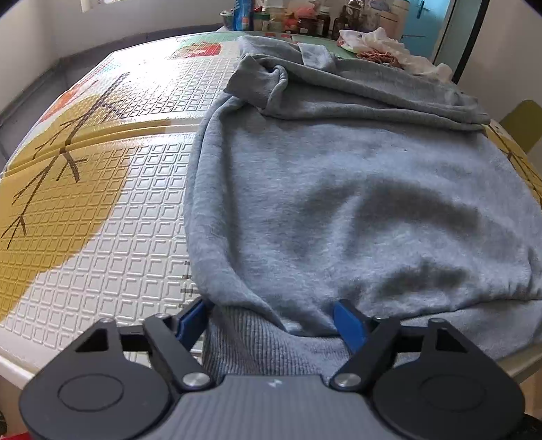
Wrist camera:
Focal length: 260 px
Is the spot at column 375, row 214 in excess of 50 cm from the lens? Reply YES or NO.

NO

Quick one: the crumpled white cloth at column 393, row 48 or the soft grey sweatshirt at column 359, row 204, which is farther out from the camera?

crumpled white cloth

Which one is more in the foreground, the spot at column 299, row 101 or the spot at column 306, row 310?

spot at column 306, row 310

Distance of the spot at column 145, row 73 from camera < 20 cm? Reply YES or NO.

NO

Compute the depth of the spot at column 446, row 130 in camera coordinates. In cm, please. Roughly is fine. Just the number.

33

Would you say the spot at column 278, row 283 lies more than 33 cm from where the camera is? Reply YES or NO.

NO

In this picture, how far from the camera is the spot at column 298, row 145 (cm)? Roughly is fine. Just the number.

26

